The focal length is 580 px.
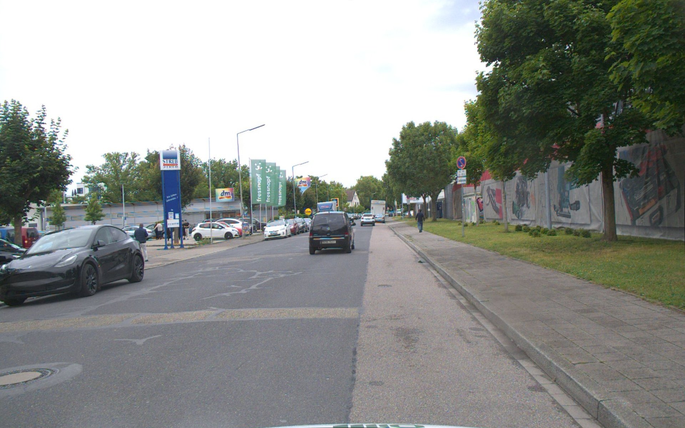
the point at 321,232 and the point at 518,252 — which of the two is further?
the point at 321,232

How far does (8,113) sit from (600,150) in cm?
2212

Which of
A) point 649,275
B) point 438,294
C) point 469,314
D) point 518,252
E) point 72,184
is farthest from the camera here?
point 72,184

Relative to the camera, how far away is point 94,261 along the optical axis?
43.6 ft

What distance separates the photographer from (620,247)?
49.4 feet

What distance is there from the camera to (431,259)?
1819 centimetres

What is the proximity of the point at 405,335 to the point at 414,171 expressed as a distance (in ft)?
171

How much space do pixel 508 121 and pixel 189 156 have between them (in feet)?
92.7

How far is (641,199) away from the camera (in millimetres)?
19653

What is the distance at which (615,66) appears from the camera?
29.7 feet

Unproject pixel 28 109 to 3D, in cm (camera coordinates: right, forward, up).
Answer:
(-1320, 2378, 399)

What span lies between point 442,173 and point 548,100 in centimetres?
4448

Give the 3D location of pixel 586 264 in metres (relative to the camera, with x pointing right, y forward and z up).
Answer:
(5.07, 12.26, -1.09)

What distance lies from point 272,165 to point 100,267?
44.5 metres

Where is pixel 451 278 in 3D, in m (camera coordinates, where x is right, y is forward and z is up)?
(2.36, 13.15, -1.47)

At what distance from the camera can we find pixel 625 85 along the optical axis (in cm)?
891

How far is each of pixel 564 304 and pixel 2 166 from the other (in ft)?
73.4

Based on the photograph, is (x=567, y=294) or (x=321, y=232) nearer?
(x=567, y=294)

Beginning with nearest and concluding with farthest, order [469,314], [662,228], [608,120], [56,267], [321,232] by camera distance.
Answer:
[469,314] → [56,267] → [608,120] → [662,228] → [321,232]

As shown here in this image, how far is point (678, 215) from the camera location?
1740 centimetres

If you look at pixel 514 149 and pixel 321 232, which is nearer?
pixel 514 149

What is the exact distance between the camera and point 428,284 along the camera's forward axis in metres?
12.6

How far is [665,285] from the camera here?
8506 mm
